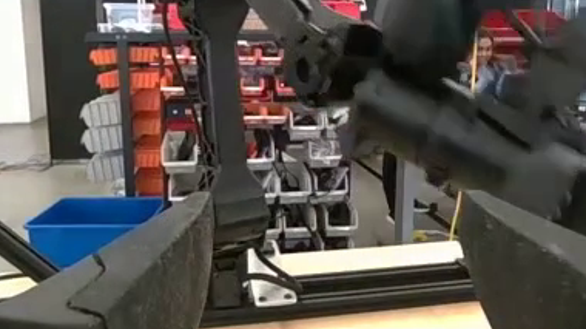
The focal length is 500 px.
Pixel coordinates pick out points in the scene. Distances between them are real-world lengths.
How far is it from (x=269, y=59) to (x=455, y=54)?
1.939m

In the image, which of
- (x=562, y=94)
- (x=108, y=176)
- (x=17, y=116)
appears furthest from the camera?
(x=17, y=116)

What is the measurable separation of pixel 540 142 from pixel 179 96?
2.041m

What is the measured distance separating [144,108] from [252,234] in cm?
210.9

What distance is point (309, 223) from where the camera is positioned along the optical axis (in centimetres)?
232.9

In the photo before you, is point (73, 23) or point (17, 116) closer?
point (73, 23)

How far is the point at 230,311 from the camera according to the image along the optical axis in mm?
596

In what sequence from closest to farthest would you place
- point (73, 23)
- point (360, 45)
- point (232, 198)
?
point (360, 45) < point (232, 198) < point (73, 23)

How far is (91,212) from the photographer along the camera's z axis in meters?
2.325

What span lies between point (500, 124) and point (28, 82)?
5.465 m

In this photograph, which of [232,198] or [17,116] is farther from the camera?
[17,116]

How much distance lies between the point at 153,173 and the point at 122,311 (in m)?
2.632

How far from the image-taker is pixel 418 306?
0.632 meters

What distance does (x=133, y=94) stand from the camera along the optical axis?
253.3 cm

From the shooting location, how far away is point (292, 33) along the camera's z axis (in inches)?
14.61

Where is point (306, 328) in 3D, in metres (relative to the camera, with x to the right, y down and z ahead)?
(0.015, 0.187, 0.589)

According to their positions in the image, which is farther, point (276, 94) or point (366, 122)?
point (276, 94)

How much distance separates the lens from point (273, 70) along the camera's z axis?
7.155ft

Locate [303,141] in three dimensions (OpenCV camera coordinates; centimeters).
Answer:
(4.4, -10.7, 224.6)

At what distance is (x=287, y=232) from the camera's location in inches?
89.69

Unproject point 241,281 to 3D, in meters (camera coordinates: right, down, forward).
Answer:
(-0.062, 0.138, 0.604)

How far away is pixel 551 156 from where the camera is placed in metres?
0.260

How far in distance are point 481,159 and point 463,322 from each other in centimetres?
38.5
